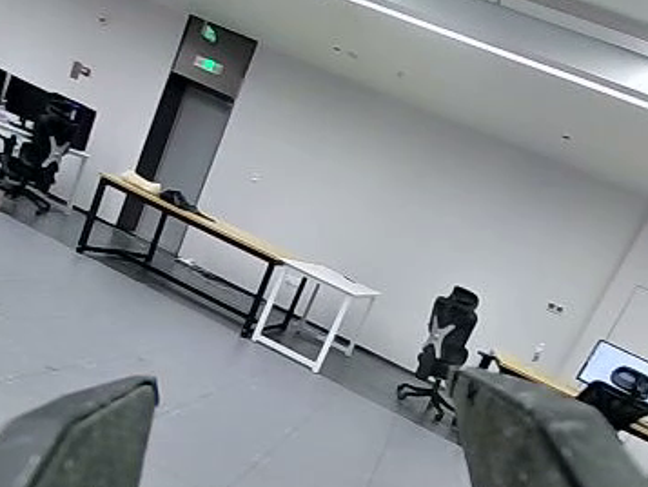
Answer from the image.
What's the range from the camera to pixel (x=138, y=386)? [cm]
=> From the viewpoint of this photo, pixel (x=138, y=386) is 9.1 centimetres away.
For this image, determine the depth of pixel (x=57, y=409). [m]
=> The estimated depth of pixel (x=57, y=409) from the camera is 0.073 metres.
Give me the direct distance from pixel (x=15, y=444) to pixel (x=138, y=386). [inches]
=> Measured point to point, pixel (x=15, y=444) and pixel (x=138, y=386) are 1.0 inches apart.
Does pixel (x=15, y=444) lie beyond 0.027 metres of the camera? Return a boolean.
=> true
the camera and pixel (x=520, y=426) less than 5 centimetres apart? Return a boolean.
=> false
